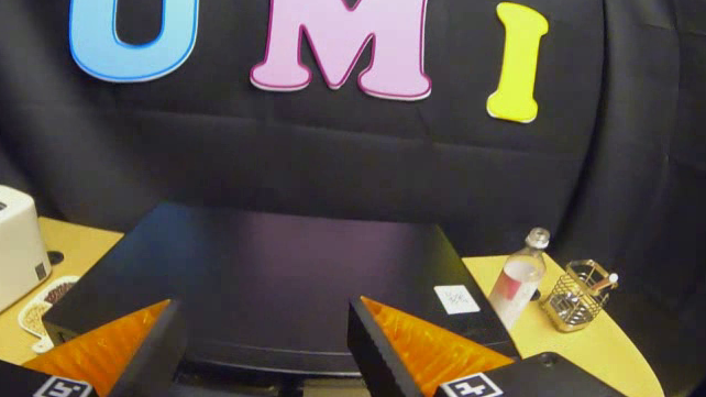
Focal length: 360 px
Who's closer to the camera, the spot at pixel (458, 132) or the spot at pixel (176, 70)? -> The spot at pixel (176, 70).
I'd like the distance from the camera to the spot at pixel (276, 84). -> 24.8 inches.
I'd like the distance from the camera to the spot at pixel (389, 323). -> 5.1 inches.
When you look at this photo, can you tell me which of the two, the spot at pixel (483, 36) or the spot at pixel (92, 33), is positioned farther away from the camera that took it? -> The spot at pixel (483, 36).
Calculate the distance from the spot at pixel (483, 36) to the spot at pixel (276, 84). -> 18.3 inches.
